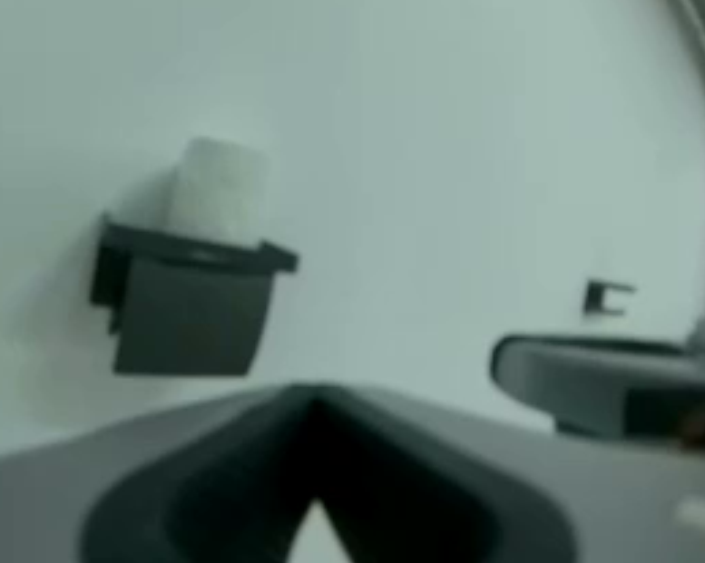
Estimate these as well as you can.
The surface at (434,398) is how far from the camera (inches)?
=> 28 in
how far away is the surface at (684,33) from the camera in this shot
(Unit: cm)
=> 155 cm
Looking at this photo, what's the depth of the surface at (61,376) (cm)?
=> 36 cm
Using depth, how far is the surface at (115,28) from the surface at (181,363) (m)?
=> 0.32 m
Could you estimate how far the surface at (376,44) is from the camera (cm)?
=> 49 cm
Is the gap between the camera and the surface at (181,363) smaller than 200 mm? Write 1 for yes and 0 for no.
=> 0
